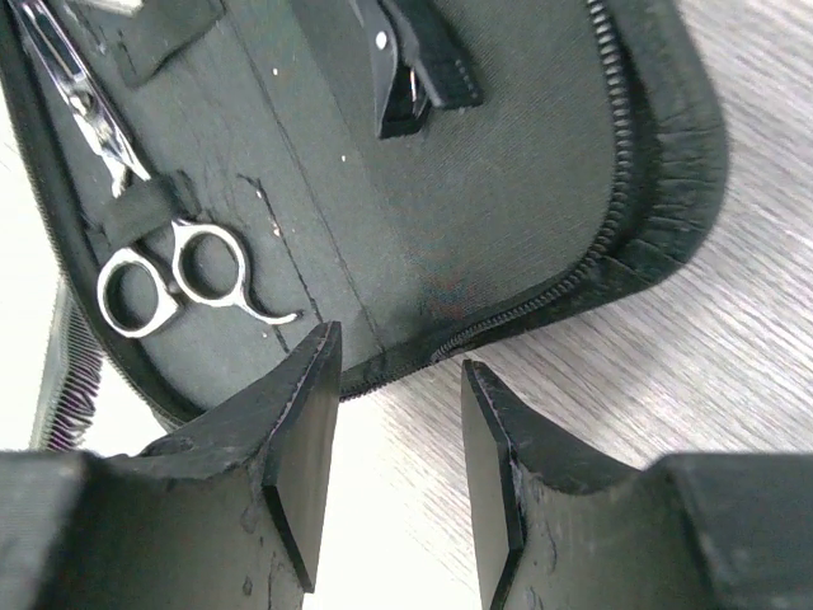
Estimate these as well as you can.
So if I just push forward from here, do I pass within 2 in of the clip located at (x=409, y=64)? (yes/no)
no

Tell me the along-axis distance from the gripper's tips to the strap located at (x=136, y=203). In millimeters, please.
55 mm

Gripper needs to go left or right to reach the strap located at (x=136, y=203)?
left

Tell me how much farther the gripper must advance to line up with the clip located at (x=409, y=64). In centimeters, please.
4.7 cm

